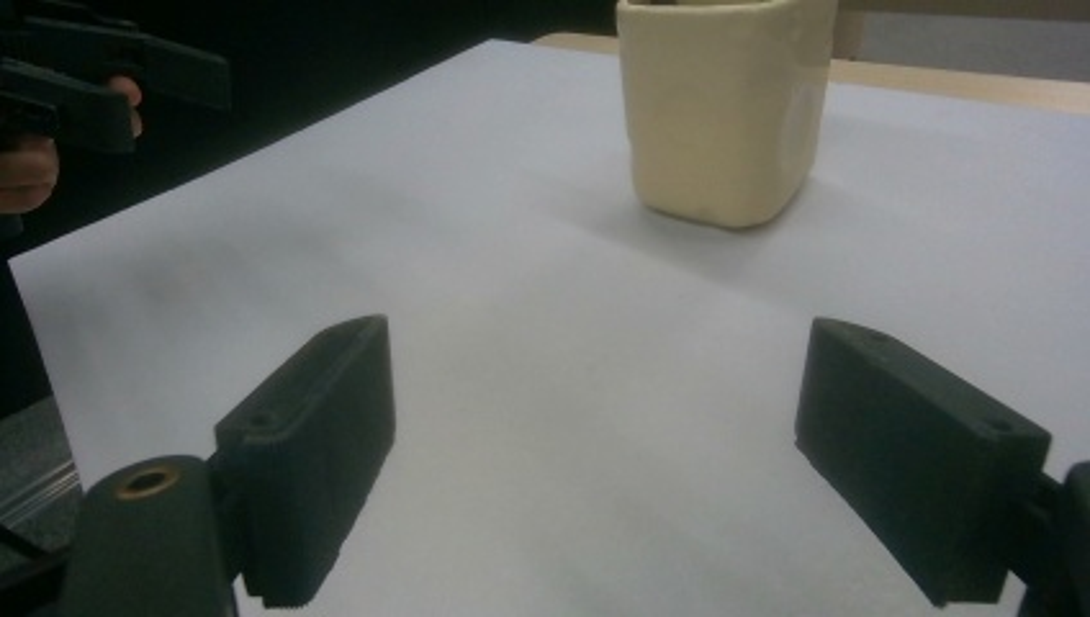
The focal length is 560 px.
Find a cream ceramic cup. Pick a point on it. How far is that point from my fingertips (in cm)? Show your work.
Where the fingertips would meet: pixel (588, 351), depth ≈ 11.2 cm
Cream ceramic cup: pixel (723, 57), depth ≈ 23.4 cm
Ahead = object depth - fingertip depth = 23.4 - 11.2 = 12.2 cm
Right of the fingertips ≈ 6.7 cm
Down from the fingertips ≈ -11.5 cm
Straight-line distance = sqrt(ahead^2 + right^2 + down^2) = sqrt(12.2^2 + 6.7^2 + (-11.5)^2) = 18.1 cm
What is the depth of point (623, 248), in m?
0.302
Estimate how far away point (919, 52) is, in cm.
191.6
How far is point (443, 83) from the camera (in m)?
0.550
